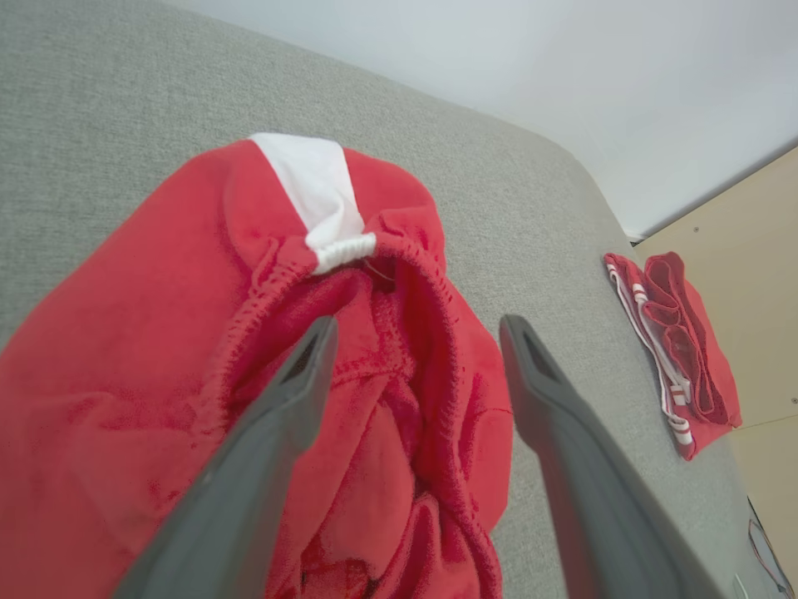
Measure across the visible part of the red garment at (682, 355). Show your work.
Physical size ≈ 16.2 cm
Edges: (646, 262), (715, 438)
Size in pixels = √((715 − 646)² + (438 − 262)²) = 189 px
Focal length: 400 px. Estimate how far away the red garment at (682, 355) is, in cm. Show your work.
Distance from the camera = focal length × physical size / size in pixels = 400 × 16.2 / 189 = 34.3 cm
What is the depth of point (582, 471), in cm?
6.8
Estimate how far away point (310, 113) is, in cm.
25.6
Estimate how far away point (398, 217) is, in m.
0.14
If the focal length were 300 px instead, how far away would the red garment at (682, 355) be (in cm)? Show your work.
Distance from the camera = focal length × physical size / size in pixels = 300 × 16.2 / 189 = 25.7 cm
